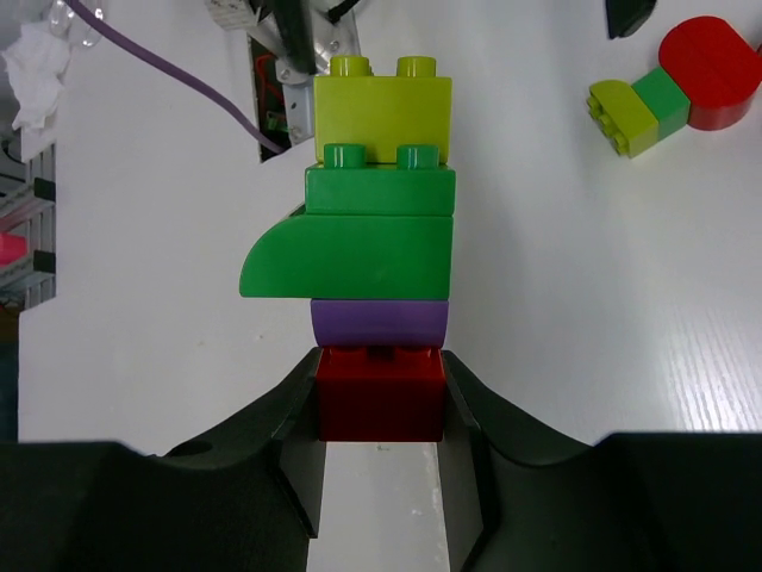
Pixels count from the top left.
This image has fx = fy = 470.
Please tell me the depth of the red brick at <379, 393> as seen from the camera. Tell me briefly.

Maybe 4.5 inches.

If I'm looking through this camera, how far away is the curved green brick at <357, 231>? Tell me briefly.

About 4.0 inches.

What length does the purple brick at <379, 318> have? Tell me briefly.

Around 1.2 inches long.

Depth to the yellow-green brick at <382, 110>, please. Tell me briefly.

About 4.2 inches.

